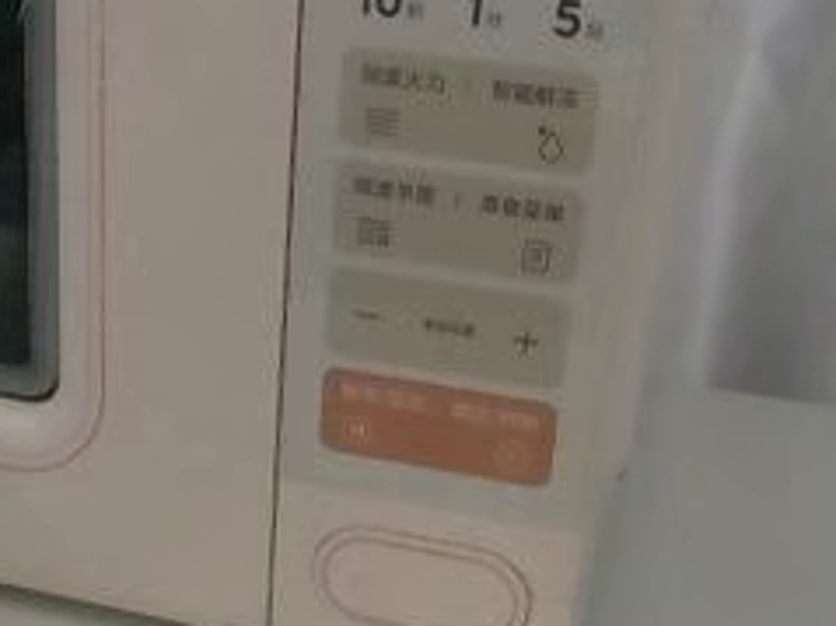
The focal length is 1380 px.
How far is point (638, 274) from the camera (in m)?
0.330
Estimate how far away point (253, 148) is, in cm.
32.7
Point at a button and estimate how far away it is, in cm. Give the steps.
Pixel: (452, 592)
Endpoints: (318, 564), (530, 606)
Span in pixels = sqrt((530 - 318)^2 + (606 - 564)^2) = 216 px
Actual span: about 5.6 cm
Distance = focal length * actual span / span in pixels = 1380 * 5.6 / 216 = 35.8 cm
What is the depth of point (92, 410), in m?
0.366
